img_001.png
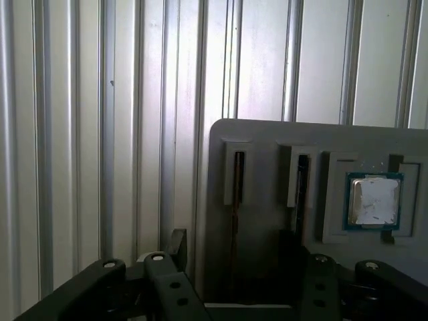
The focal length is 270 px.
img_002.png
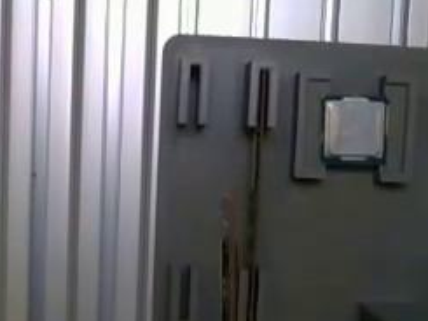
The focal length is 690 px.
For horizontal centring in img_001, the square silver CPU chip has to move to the left.
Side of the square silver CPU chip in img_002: right.
